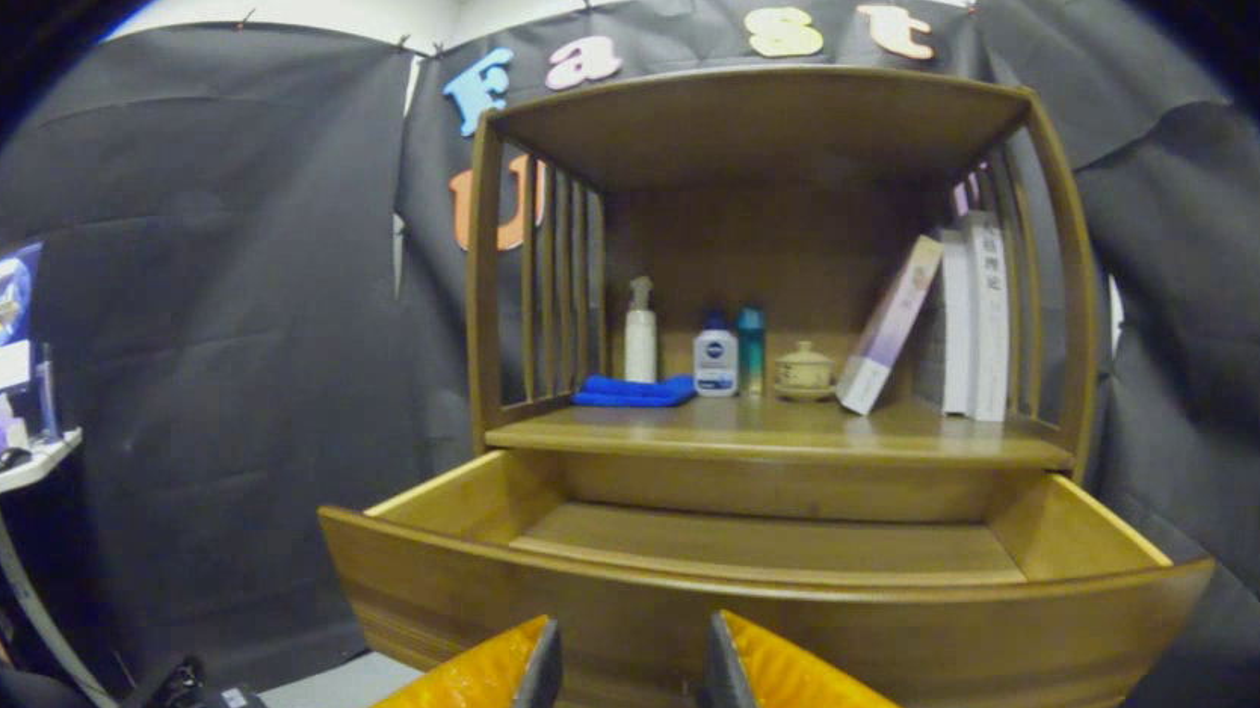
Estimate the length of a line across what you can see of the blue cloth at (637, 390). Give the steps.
Real size ≈ 15.1 cm
Edge pixels: (577, 392), (694, 390)
Apparent size = √((694 − 577)² + (392 − 390)²) = 117 px
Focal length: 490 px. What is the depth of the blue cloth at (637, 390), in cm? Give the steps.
Depth = focal length × real size / apparent size = 490 × 15.1 / 117 = 63.2 cm
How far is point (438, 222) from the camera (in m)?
1.06
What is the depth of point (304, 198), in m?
0.85
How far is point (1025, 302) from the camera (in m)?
0.38
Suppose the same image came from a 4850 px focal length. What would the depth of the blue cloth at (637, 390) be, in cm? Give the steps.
Depth = focal length × real size / apparent size = 4850 × 15.1 / 117 = 625.9 cm
